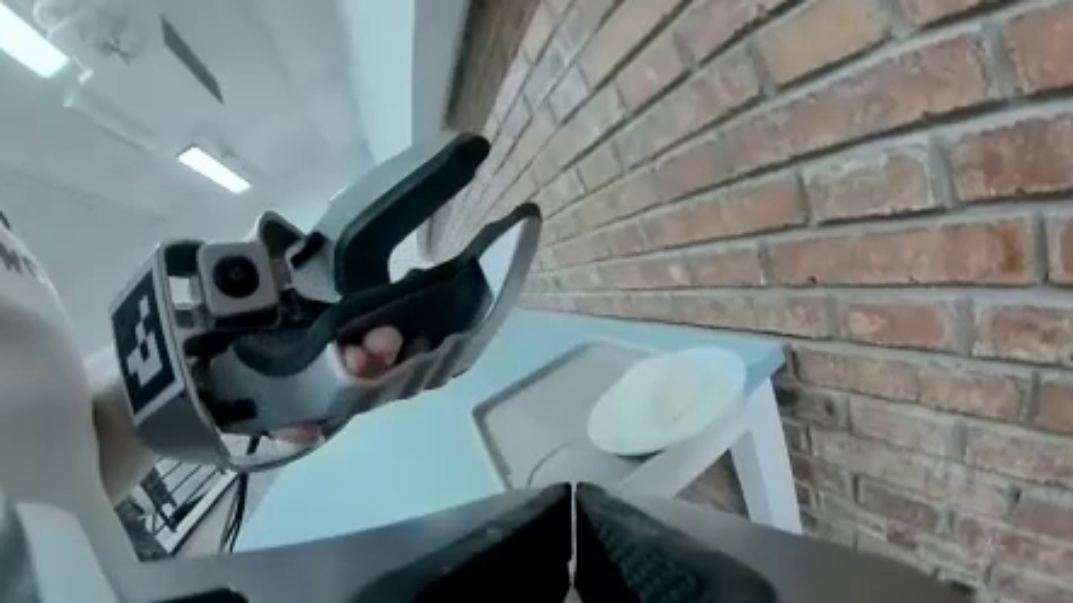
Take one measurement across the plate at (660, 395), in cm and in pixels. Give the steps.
Actual span ≈ 16.4 cm
Edge pixels: (586, 431), (745, 367)
Apparent span = √((745 - 586)² + (431 - 367)²) = 171 px
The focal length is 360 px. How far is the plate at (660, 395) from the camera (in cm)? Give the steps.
Depth = focal length · actual span / apparent span = 360 · 16.4 / 171 = 34.5 cm
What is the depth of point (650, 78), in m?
0.376
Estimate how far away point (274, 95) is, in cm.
235.8
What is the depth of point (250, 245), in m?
0.117
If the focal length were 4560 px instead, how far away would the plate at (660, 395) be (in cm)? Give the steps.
Depth = focal length · actual span / apparent span = 4560 · 16.4 / 171 = 437.3 cm
